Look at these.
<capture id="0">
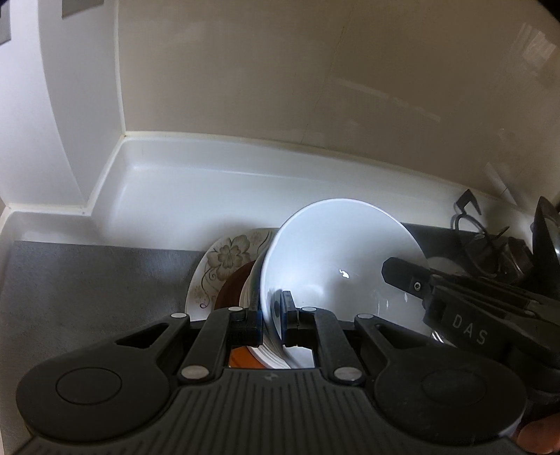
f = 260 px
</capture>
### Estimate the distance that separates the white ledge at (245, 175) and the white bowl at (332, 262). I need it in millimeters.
Between the white ledge at (245, 175) and the white bowl at (332, 262), the distance is 265 mm.

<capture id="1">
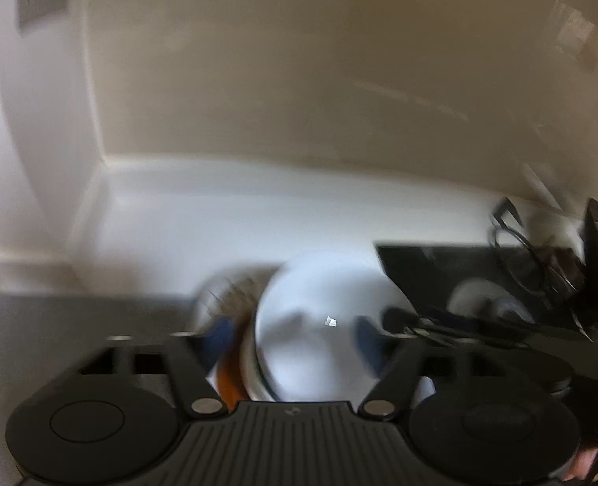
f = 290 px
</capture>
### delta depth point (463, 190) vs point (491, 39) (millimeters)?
The extra depth of point (463, 190) over point (491, 39) is 214 mm.

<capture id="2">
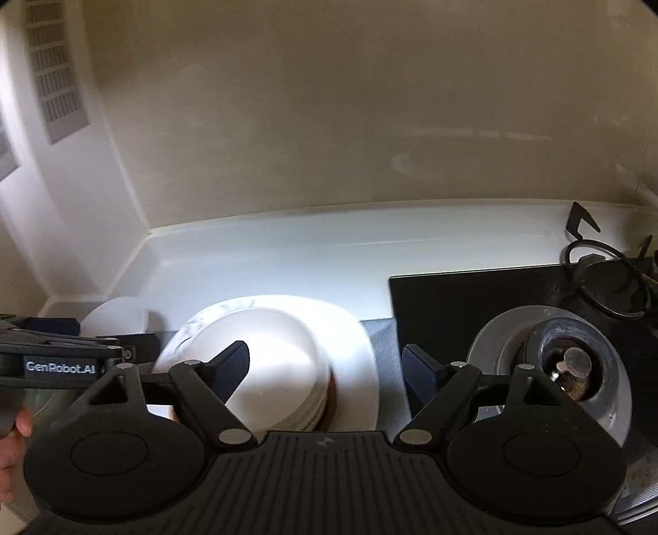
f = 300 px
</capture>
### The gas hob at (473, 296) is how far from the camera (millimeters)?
From the viewpoint of this photo, the gas hob at (473, 296) is 335 mm away.

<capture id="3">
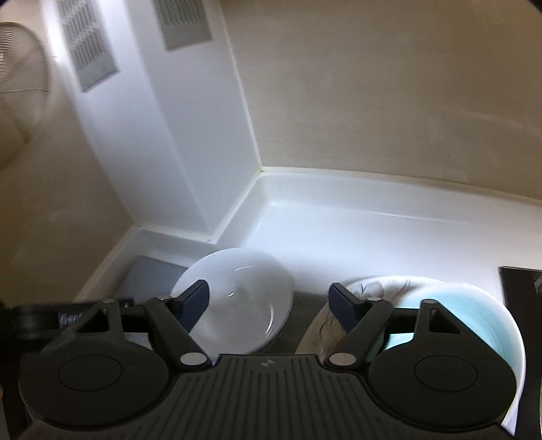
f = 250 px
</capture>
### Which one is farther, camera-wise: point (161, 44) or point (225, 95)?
Measured from the camera, the farther of point (161, 44) and point (225, 95) is point (225, 95).

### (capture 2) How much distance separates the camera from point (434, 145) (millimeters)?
The range from the camera to point (434, 145) is 351 mm.

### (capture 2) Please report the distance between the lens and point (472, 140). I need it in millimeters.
The distance from the camera to point (472, 140) is 341 mm.

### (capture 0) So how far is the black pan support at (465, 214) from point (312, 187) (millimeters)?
The estimated distance from point (312, 187) to the black pan support at (465, 214) is 397 mm.

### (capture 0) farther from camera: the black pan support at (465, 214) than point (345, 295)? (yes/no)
Yes

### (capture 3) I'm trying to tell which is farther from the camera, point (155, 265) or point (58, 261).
Measured from the camera, the farther of point (155, 265) and point (58, 261) is point (155, 265).

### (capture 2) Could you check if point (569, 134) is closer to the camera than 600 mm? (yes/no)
Yes

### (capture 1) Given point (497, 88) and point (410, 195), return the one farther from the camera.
Between point (497, 88) and point (410, 195), the object deeper in the scene is point (410, 195).

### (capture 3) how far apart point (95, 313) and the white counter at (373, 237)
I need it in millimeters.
Going straight from point (95, 313) to the white counter at (373, 237) covers 318 mm.

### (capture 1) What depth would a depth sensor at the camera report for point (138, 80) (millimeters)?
The distance from the camera to point (138, 80) is 245 mm.

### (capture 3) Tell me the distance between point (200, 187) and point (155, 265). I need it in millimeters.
The 3D distance between point (200, 187) and point (155, 265) comes to 141 mm.

